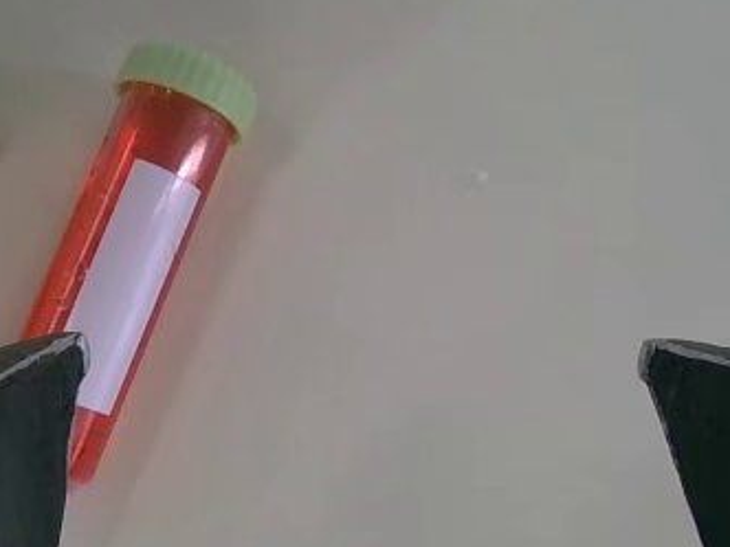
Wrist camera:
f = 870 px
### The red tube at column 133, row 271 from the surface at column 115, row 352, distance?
approximately 1.9 centimeters

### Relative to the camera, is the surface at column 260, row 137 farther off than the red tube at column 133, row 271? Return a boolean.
true

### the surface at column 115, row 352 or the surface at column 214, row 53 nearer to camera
the surface at column 115, row 352

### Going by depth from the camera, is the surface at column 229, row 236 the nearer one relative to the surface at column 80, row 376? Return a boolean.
false

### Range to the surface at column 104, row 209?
approximately 19.7 centimeters

